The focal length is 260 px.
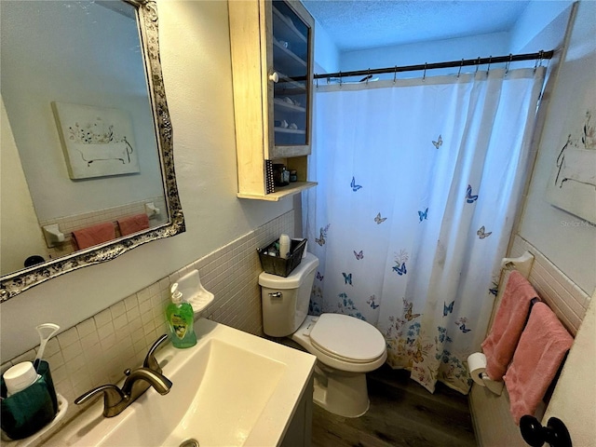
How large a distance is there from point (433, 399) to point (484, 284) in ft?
2.69

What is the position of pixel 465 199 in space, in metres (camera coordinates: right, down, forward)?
(0.89, -0.13, 1.37)

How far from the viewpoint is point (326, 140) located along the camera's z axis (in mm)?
1634

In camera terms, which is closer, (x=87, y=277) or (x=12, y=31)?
(x=12, y=31)

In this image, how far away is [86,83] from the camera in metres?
0.59

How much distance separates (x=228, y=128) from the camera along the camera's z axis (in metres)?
1.03

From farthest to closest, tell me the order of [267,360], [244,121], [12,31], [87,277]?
1. [244,121]
2. [267,360]
3. [87,277]
4. [12,31]

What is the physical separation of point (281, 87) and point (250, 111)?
0.22 meters

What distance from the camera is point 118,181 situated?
68 cm

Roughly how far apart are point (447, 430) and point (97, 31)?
89.0 inches

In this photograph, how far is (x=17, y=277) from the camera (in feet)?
1.66

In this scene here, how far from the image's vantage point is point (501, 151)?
1.28m

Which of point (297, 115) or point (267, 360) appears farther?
point (297, 115)

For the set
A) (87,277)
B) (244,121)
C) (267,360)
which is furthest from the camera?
(244,121)

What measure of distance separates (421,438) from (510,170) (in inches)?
59.1

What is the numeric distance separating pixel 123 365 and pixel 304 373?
54 centimetres

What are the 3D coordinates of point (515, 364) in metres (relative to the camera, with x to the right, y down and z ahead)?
(0.79, 0.51, 0.94)

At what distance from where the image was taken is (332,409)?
5.12 ft

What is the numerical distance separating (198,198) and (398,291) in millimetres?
1372

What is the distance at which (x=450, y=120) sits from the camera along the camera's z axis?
53.2 inches

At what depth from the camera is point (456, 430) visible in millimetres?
1465

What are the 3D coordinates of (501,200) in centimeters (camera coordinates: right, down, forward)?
(105, -12, 133)

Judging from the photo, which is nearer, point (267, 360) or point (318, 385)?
point (267, 360)
